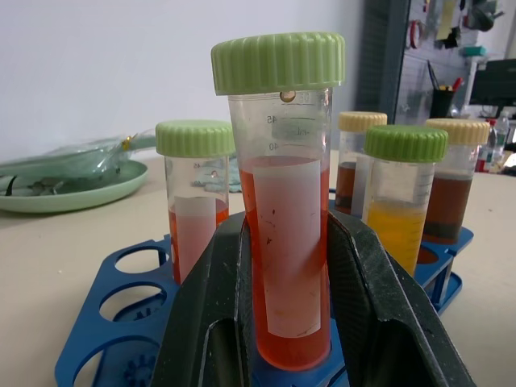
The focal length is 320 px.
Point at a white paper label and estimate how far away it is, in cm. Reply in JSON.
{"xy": [287, 191], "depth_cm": 8.1}
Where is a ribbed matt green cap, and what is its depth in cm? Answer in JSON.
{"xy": [185, 137], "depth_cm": 12.5}
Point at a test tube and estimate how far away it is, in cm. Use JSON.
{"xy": [278, 78], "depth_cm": 7.1}
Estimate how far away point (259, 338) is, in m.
0.106
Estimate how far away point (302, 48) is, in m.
0.068
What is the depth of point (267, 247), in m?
0.089
